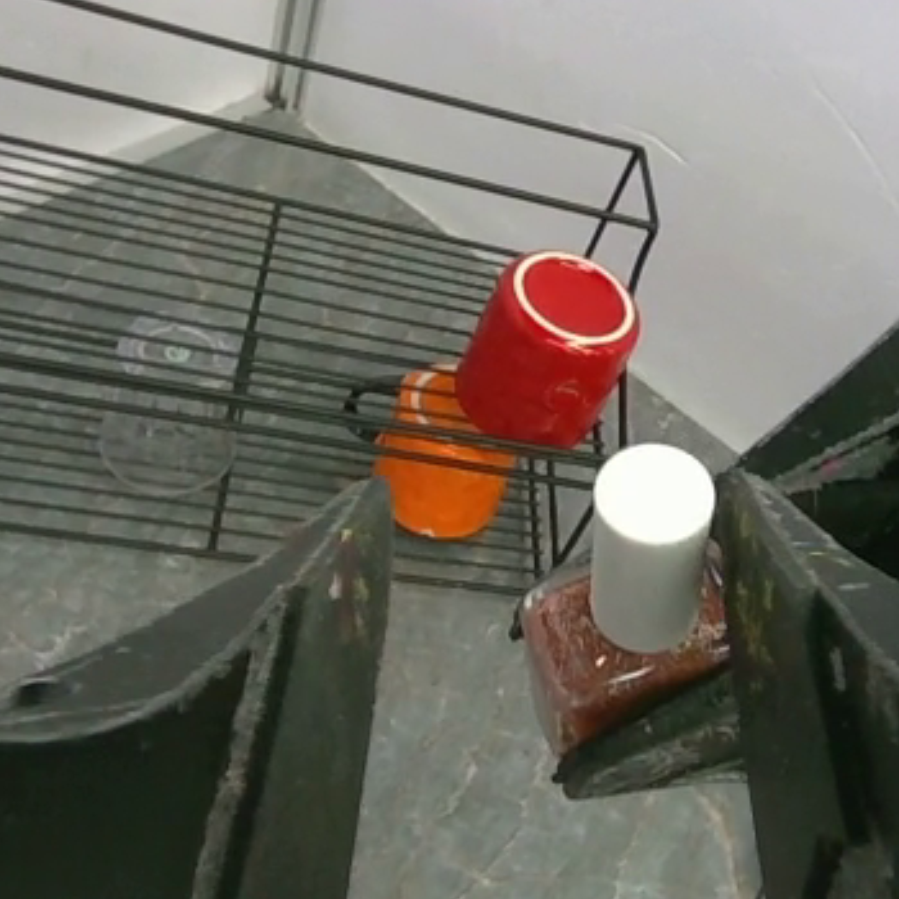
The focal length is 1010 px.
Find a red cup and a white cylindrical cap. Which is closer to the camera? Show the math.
Red cup: pixel (558, 332), depth: about 53.0 cm
White cylindrical cap: pixel (653, 489), depth: about 12.6 cm
Comparison: 12.6 < 53.0
Answer: white cylindrical cap
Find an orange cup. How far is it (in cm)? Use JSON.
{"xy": [437, 499], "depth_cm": 64.6}
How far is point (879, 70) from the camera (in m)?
0.690
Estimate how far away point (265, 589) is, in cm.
9.5
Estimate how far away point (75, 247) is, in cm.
74.5
